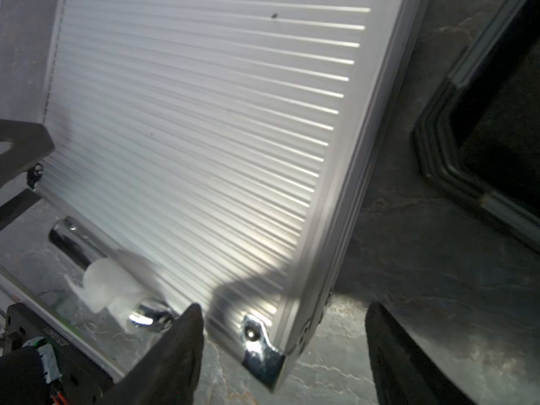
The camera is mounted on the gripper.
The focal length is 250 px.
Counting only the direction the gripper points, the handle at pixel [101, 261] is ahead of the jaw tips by 1.0 inches.
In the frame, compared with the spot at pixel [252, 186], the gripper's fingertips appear lower.
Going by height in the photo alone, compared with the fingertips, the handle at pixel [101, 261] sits higher.
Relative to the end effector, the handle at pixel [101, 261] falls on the left.
